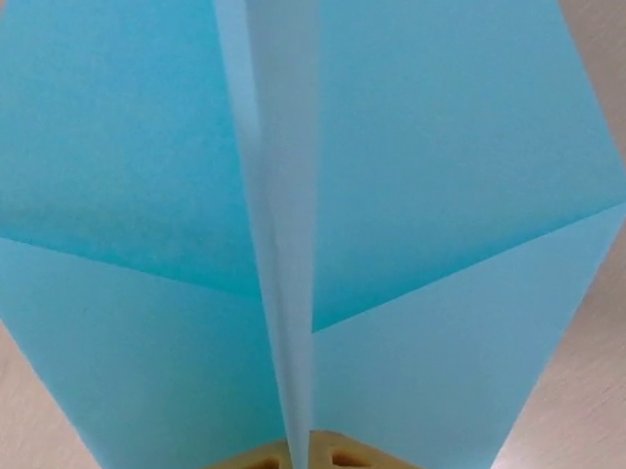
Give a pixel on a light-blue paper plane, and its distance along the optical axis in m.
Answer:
[452, 189], 0.086 m

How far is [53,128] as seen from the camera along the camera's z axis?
83 mm

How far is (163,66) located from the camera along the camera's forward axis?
3.39 inches

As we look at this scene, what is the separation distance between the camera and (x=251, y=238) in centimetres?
8.3

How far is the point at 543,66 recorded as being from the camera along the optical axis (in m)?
0.09

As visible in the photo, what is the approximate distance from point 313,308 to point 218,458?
34 millimetres

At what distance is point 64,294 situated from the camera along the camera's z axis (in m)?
0.08

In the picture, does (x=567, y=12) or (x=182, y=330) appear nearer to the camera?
(x=182, y=330)

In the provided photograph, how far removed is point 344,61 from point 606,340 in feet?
0.27

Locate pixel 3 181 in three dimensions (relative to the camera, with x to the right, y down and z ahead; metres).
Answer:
(-0.045, -0.008, 0.082)

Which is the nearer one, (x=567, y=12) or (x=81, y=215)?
(x=81, y=215)

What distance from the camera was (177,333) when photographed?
84mm

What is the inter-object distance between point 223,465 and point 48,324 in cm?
3.4

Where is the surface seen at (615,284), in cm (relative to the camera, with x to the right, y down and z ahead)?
(6.3, 1.0, 11.8)

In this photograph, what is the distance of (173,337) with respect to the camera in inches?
3.31

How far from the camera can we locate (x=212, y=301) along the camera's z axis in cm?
8.1

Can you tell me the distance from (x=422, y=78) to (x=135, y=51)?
0.144ft
